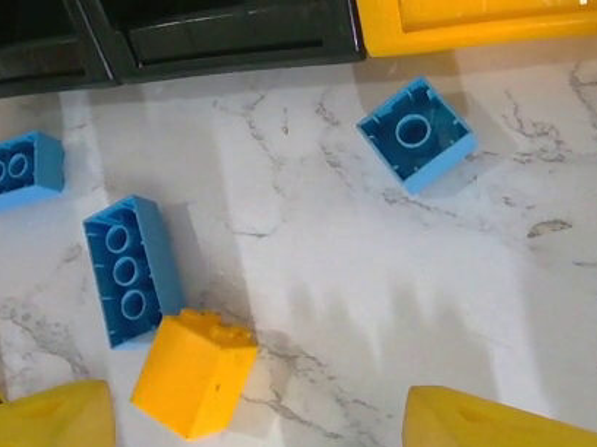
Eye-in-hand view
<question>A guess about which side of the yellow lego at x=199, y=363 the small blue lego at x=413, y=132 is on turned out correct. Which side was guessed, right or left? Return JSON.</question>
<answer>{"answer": "right"}</answer>
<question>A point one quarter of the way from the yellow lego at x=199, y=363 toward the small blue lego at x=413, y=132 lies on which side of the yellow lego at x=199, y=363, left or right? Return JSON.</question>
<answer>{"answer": "right"}</answer>
